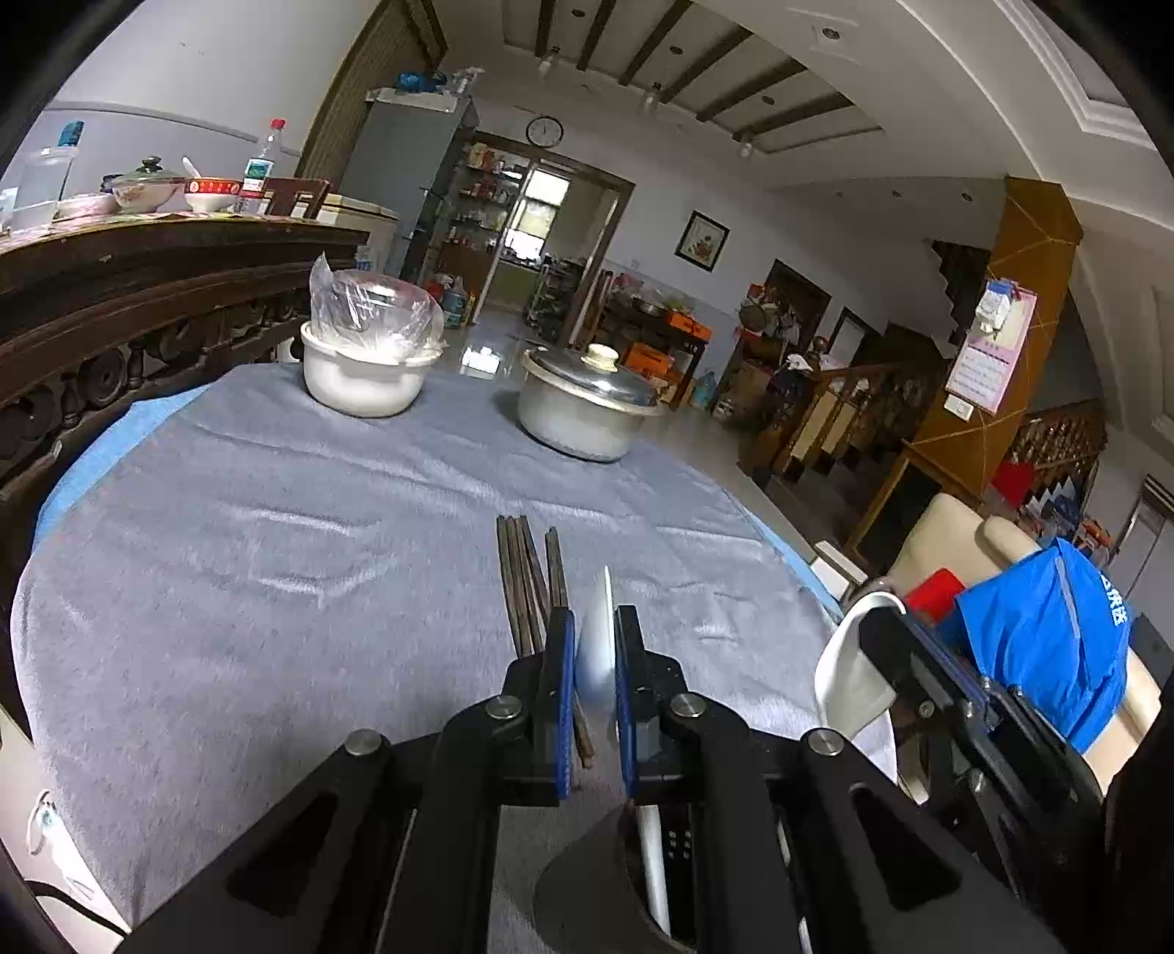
### Which object lies further away from the lens, the plastic bag @ x=367, y=321 or the round table @ x=257, y=551? Reply in plain English.
My answer is the plastic bag.

### Determine the physical width of the lidded metal pot @ x=588, y=412. In inches, please. Reply in plain English.
The lidded metal pot @ x=588, y=412: about 7.9 inches.

### Estimate how far from the lens the white ceramic spoon @ x=599, y=646 is. In inches, please. Reply in plain English.
Looks like 4.5 inches.

### Who's farther from the camera here, the dark round cup @ x=588, y=889 or the lidded metal pot @ x=588, y=412? Reply in plain English.
I think the lidded metal pot.

